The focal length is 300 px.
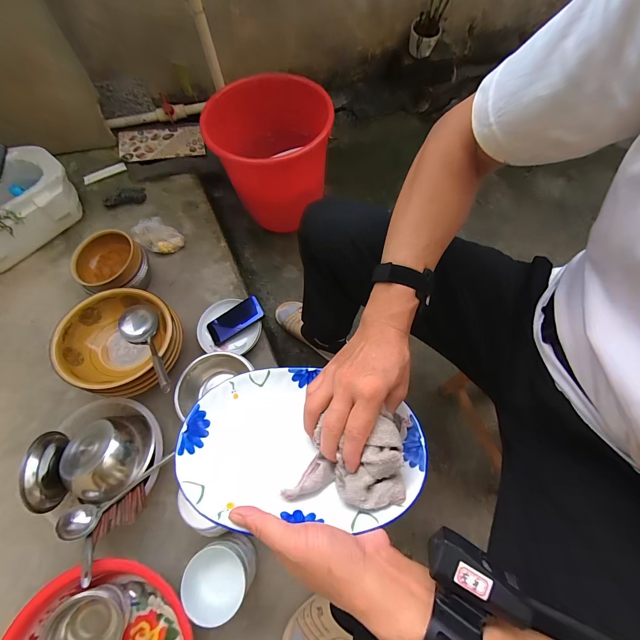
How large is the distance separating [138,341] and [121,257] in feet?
0.943

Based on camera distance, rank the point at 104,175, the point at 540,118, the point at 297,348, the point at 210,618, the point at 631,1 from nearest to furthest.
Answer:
1. the point at 631,1
2. the point at 540,118
3. the point at 210,618
4. the point at 297,348
5. the point at 104,175

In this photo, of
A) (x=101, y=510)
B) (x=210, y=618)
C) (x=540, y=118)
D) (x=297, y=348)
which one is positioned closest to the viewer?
(x=540, y=118)

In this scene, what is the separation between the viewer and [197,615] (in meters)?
0.525

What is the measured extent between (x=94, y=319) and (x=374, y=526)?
0.806 m

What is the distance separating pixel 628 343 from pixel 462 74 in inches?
62.42

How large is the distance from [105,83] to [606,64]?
1485 mm

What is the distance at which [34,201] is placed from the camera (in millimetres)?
923

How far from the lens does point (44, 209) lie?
0.950 metres

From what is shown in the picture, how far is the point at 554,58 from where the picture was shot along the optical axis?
0.235m

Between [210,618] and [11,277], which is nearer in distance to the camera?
[210,618]

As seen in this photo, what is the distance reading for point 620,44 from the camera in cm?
20.0

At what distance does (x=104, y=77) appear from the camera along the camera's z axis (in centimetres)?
108.1

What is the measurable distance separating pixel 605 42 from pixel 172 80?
4.294 ft

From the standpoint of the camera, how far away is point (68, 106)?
104.5cm

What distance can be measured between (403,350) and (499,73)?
28.3 cm

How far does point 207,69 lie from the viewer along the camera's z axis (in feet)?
3.293

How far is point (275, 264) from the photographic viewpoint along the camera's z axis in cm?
106.5

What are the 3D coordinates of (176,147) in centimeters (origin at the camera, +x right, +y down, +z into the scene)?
(-54.6, -65.6, 114.6)

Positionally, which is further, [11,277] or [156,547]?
[11,277]

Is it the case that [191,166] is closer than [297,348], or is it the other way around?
[297,348]

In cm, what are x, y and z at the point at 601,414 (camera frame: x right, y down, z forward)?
(30.7, 10.3, 32.8)

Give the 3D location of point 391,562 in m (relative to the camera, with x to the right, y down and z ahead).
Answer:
(0.060, 0.205, 0.254)
